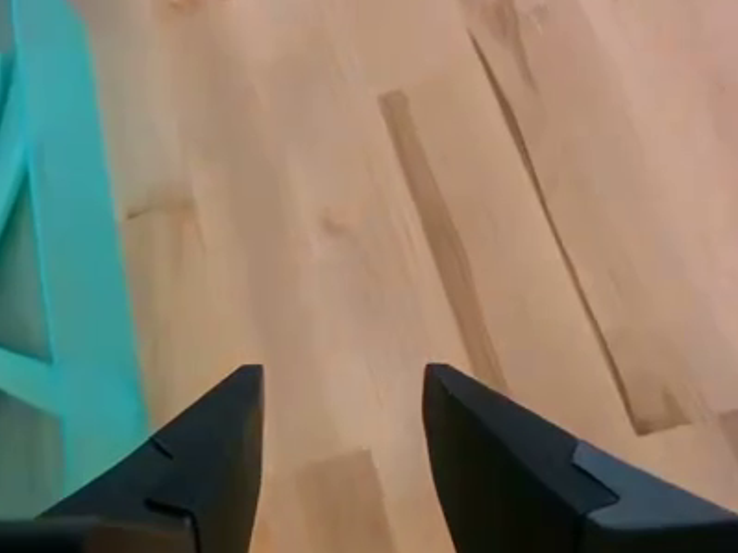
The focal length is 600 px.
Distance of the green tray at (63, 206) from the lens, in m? 0.211 m.
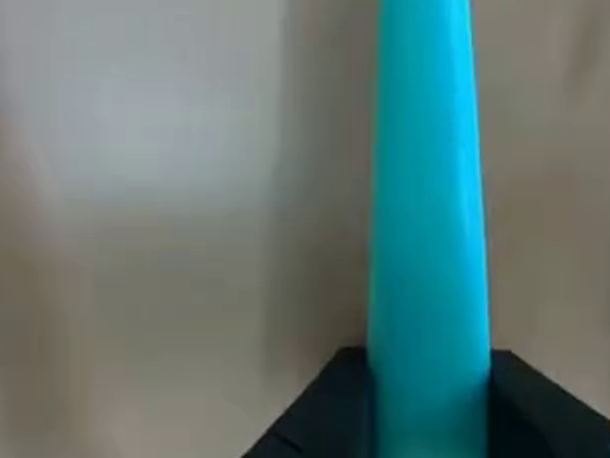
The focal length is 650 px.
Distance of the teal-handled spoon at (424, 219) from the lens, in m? 0.088 m.
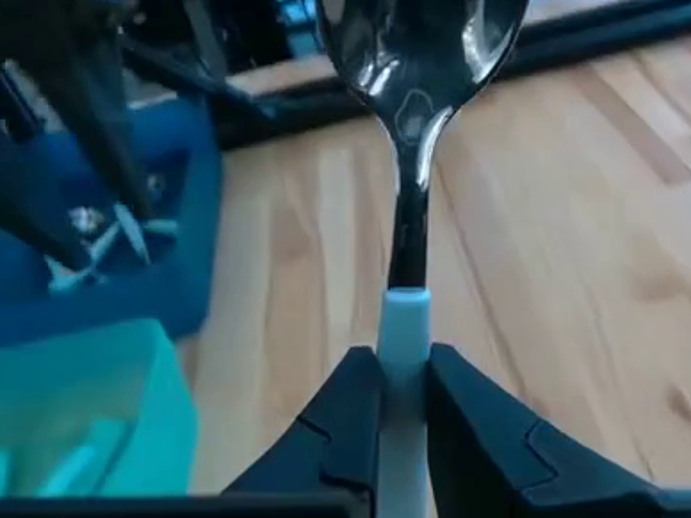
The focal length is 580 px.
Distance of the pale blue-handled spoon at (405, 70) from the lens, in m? 0.095 m.
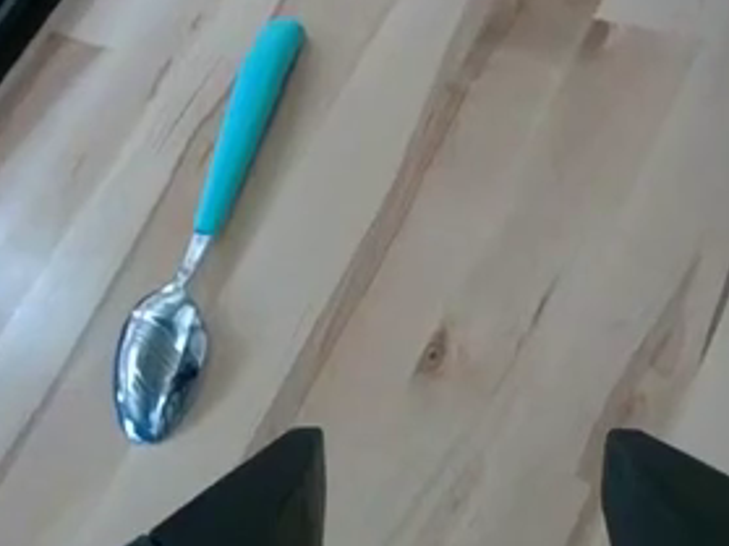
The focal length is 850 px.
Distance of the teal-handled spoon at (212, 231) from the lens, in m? 0.345 m.
